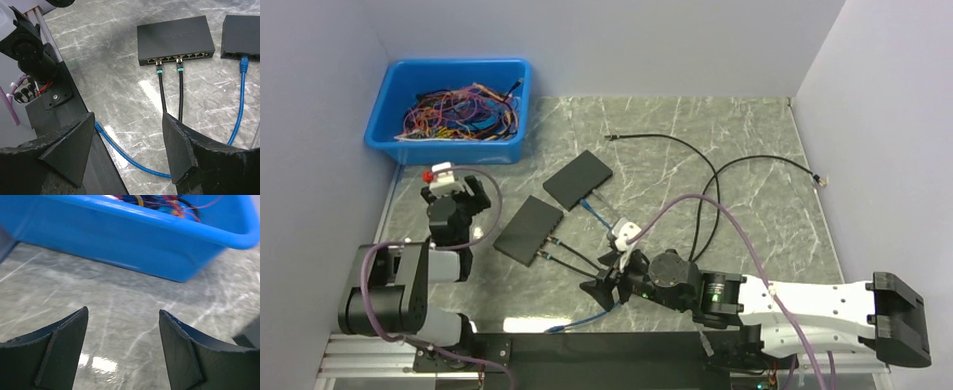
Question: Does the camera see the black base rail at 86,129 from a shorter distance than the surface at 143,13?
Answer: yes

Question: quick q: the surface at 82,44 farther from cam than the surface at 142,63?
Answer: yes

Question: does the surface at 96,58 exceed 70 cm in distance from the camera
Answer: no

